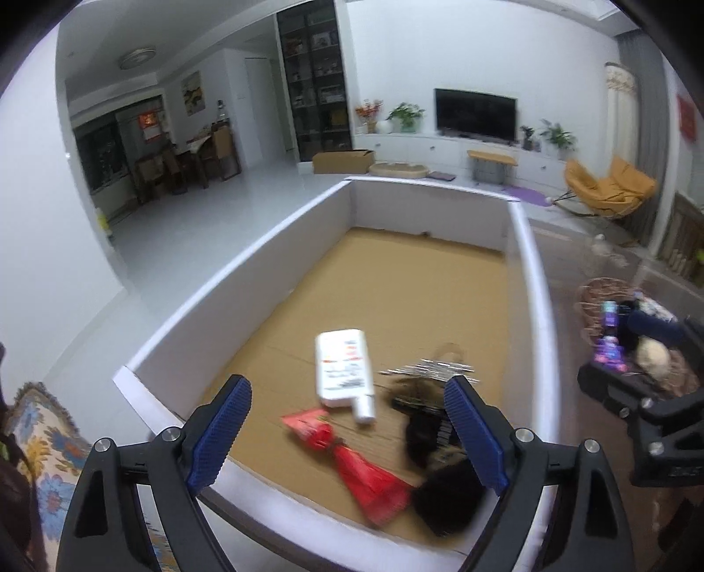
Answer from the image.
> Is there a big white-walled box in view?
Yes
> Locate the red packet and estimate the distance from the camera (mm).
(352, 458), 190 mm
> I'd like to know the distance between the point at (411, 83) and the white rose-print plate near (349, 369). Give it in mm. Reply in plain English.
I can't find the white rose-print plate in this picture.
